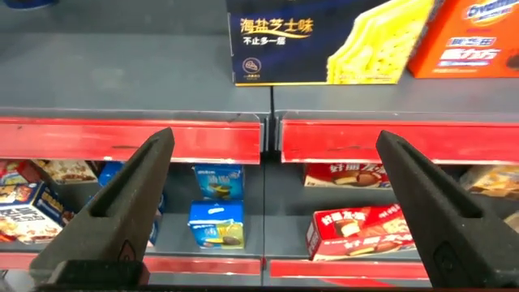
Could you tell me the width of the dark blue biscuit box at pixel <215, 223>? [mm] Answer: 97
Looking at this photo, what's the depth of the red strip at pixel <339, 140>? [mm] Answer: 243
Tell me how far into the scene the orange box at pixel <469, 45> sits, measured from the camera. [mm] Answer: 241
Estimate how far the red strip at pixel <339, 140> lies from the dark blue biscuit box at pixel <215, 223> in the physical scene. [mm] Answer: 312
